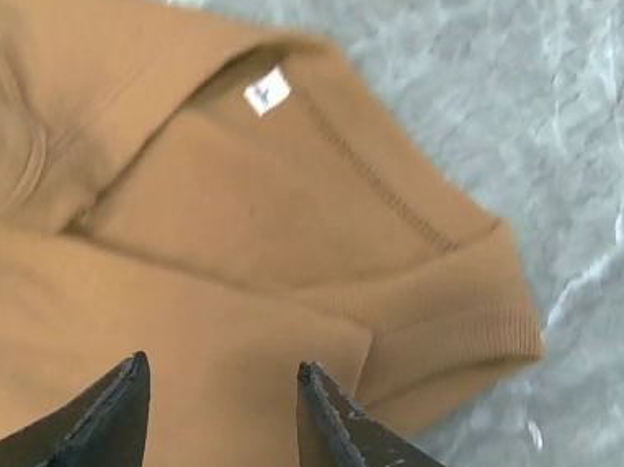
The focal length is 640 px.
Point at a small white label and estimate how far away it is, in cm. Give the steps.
Pixel: (267, 95)
Endpoints: (250, 105), (285, 80)
Size in pixels = sqrt((285 - 250)**2 + (105 - 80)**2) = 43 px
Physical size ~ 1.6 cm
Distance = focal length * physical size / size in pixels = 640 * 1.6 / 43 = 23.8 cm
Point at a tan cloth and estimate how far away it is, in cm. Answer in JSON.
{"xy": [8, 180], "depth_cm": 18.8}
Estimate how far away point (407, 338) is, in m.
0.216
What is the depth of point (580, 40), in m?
0.246
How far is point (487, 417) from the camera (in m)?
0.222
